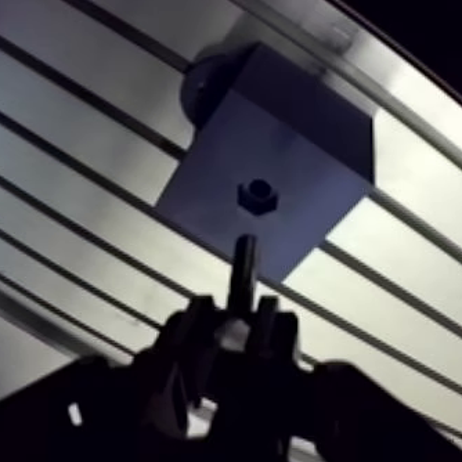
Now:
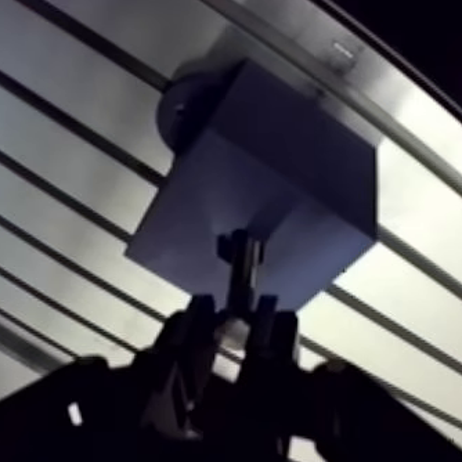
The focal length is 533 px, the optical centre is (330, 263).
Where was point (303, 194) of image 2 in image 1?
[309, 144]
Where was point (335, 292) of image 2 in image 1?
[339, 256]
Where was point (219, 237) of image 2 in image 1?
[238, 188]
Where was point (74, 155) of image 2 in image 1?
[100, 133]
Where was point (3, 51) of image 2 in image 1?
[38, 39]
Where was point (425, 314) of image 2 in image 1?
[422, 276]
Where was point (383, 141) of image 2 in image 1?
[379, 112]
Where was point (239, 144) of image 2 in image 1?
[255, 103]
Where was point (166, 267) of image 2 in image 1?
[189, 219]
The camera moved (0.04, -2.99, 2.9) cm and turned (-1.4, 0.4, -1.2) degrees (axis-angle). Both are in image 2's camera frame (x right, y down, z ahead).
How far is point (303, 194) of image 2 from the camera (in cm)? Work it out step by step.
Same point in image 1: (309, 144)
Lens distortion: small
Without the rotation = (309, 144) rotated by (1.4, -0.4, 1.2) degrees = (308, 130)
Parallax in y = 130 - 194 = -64 px
Pixels from centre = 130 - 263 = -133 px
Depth = (focal length * move down - pixels from centre * move ahead) / parallax = (533 * (-2.99) - (-133) * 2.9) / (-64) = (-1593.67 - (-385.7)) / (-64) = -1207.97 / (-64) = 18.9 cm
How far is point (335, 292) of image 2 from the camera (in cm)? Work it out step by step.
Same point in image 1: (339, 256)
Lens distortion: small
Without the rotation = (339, 256) rotated by (1.4, -0.4, 1.2) degrees = (336, 243)
Parallax in y = 243 - 292 = -49 px
Pixels from centre = 243 - 263 = -20 px
Depth = (focal length * move down - pixels from centre * move ahead) / parallax = (533 * (-2.99) - (-20) * 2.9) / (-49) = (-1593.67 - (-58)) / (-49) = -1535.67 / (-49) = 31.3 cm
